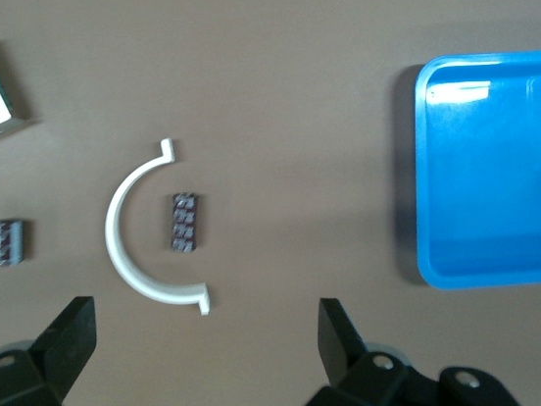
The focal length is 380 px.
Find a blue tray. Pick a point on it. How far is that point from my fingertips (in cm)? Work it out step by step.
Where the fingertips would meet: at (206, 318), depth ≈ 16.4 cm
Blue tray: at (476, 101), depth ≈ 44.7 cm
Ahead = object depth - fingertip depth = 44.7 - 16.4 = 28.3 cm
Right of the fingertips ≈ 30.3 cm
Down from the fingertips ≈ -14.9 cm
Total distance = √(ahead² + right² + down²) = √(28.3² + 30.3² + (-14.9)²) = 44.1 cm
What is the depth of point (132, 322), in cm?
44.8
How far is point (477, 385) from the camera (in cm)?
9.2
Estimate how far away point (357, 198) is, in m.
0.451
